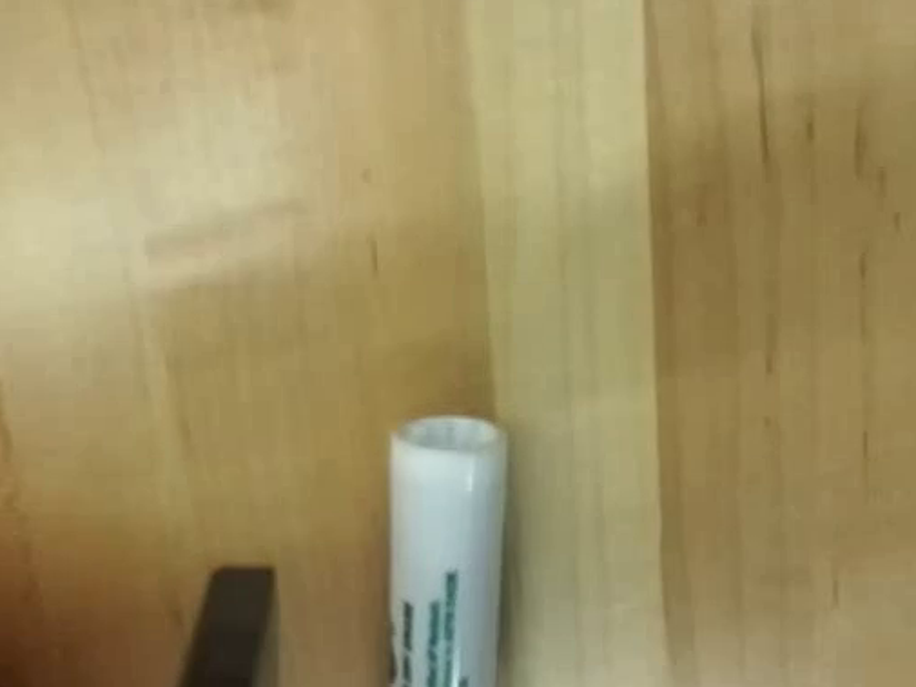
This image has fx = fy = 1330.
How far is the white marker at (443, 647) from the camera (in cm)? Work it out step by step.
True size ≈ 1.7 cm
Edge pixels: (392, 647), (496, 647)
Apparent size = 496 - 392 = 104 px
Depth = focal length * true size / apparent size = 1330 * 1.7 / 104 = 21.7 cm
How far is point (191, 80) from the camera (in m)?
0.202
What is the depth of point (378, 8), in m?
0.199
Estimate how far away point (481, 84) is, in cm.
20.3
